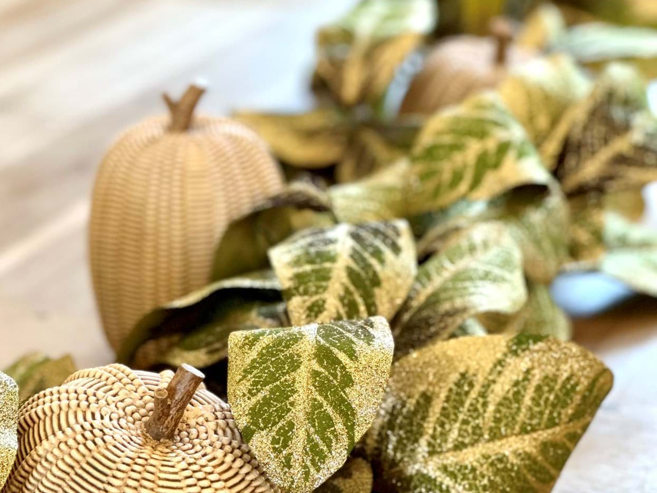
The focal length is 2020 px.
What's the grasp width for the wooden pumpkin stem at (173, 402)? 1.2cm.
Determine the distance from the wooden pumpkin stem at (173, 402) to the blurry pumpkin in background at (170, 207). 22.7cm.
